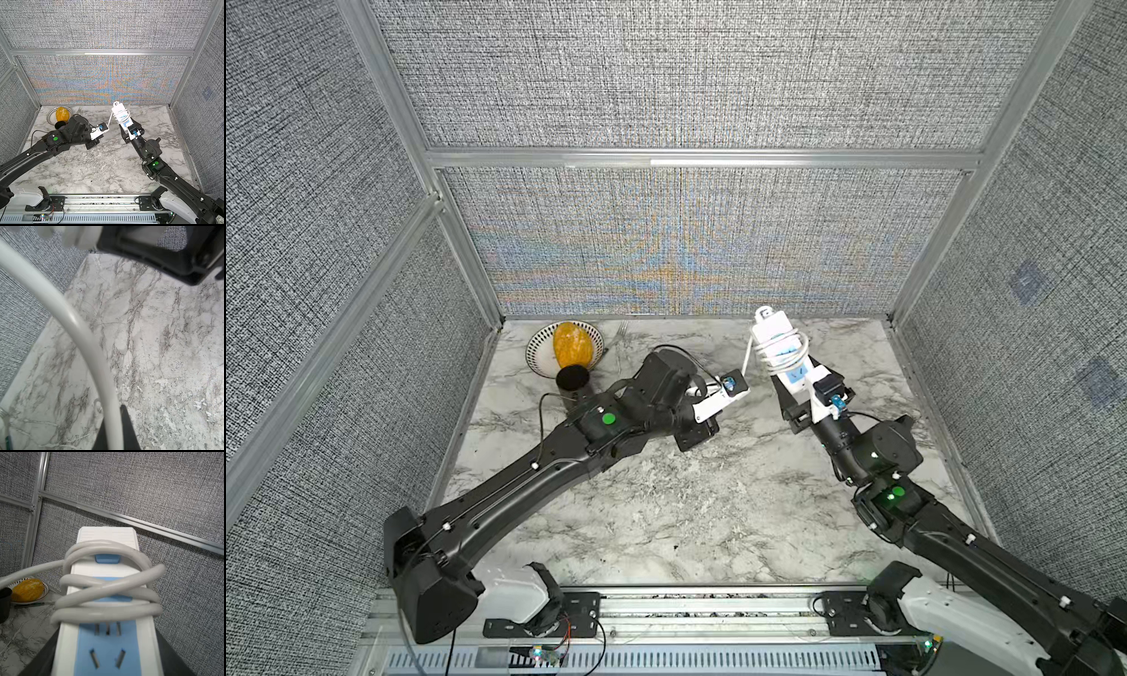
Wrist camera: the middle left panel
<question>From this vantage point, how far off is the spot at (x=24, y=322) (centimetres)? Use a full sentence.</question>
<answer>Measured from the camera, the spot at (x=24, y=322) is 50.7cm away.</answer>
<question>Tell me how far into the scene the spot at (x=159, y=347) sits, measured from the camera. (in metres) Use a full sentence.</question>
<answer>The spot at (x=159, y=347) lies at roughly 0.367m from the camera.</answer>
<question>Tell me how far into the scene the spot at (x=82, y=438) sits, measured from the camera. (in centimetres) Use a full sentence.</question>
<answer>Relative to the camera, the spot at (x=82, y=438) sits at a depth of 33.3cm.</answer>
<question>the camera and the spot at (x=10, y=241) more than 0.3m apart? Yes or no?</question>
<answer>yes</answer>
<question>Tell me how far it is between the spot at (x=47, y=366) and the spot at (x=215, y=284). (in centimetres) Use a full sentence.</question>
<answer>The distance separating the spot at (x=47, y=366) and the spot at (x=215, y=284) is roughly 61.9cm.</answer>
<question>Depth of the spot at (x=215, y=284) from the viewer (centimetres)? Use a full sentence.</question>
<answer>Measured from the camera, the spot at (x=215, y=284) is 39.2cm away.</answer>
